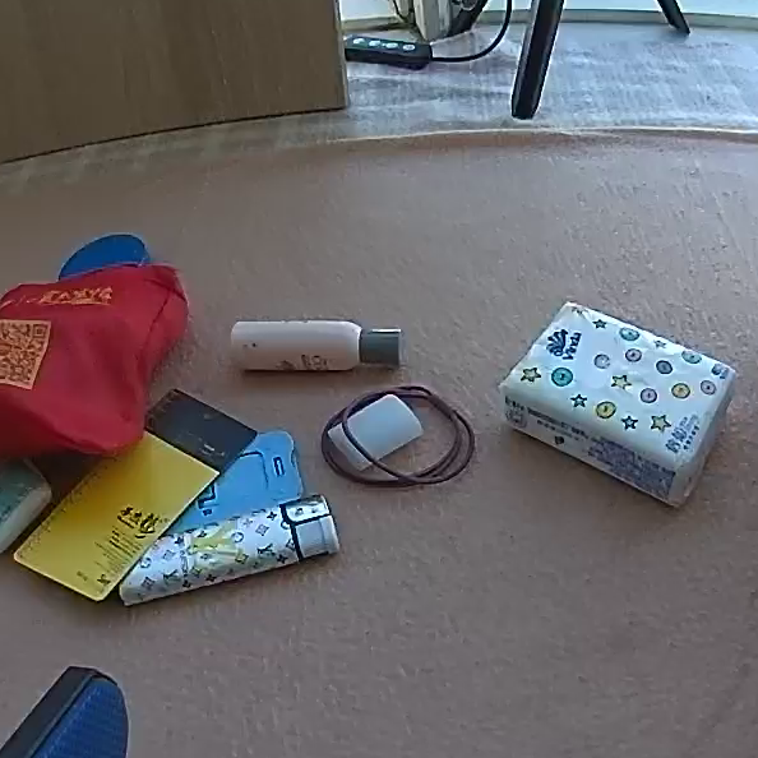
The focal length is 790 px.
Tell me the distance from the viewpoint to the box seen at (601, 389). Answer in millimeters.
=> About 278 millimetres from the camera.
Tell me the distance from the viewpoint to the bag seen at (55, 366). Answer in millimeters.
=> About 274 millimetres from the camera.
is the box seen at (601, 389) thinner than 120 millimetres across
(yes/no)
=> yes
